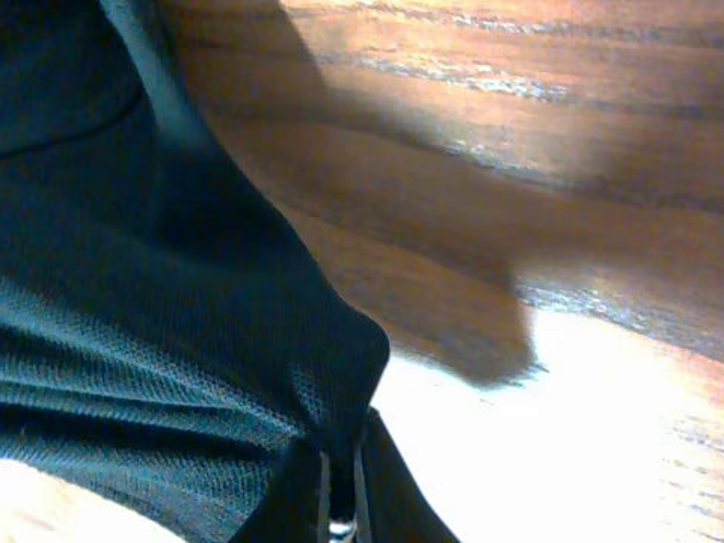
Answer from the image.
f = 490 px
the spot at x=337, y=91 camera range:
12 cm
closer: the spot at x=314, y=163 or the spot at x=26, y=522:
the spot at x=314, y=163
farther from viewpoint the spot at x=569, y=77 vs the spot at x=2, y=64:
the spot at x=2, y=64
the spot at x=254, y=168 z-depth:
14 cm
